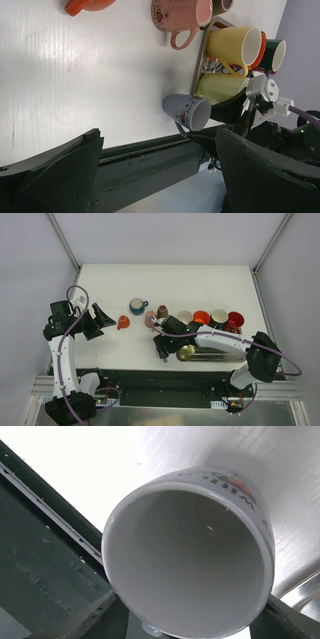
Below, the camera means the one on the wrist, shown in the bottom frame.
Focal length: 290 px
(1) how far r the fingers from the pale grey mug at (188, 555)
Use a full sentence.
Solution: The gap from the gripper tips to the pale grey mug at (188, 555) is around 2.5 cm.
